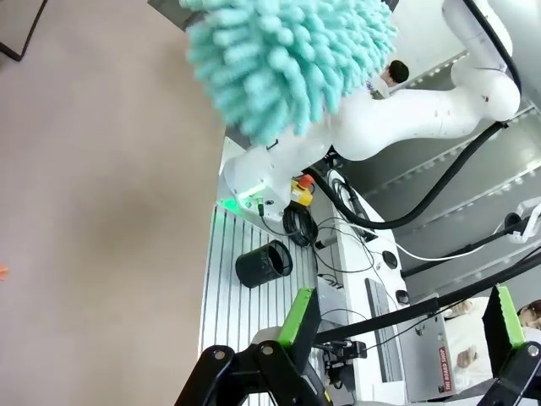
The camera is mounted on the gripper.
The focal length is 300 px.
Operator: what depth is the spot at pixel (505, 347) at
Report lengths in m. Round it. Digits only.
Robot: 0.08
